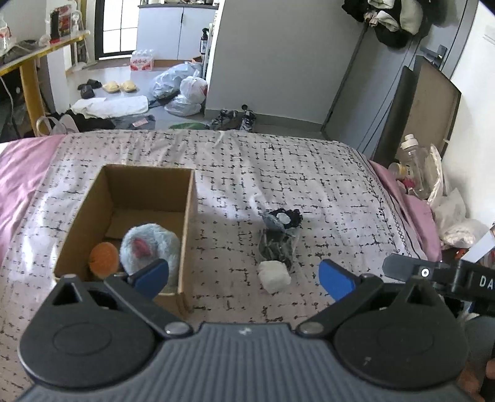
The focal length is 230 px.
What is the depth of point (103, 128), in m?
1.16
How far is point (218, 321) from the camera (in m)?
0.27
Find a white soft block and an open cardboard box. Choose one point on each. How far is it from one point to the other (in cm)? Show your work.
White soft block: pixel (274, 275), depth: about 30.2 cm
Open cardboard box: pixel (189, 213), depth: about 28.0 cm
Offset in the image plane: about 13.8 cm
Depth offset = 30.2 - 28.0 = 2.2 cm
Distance = sqrt(offset in the image plane^2 + depth offset^2) = sqrt(13.8^2 + 2.2^2) = 14.0 cm
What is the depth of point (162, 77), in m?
1.38
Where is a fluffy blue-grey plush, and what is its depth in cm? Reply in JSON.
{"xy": [152, 244], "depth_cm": 24.2}
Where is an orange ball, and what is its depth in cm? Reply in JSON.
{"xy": [104, 258], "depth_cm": 26.1}
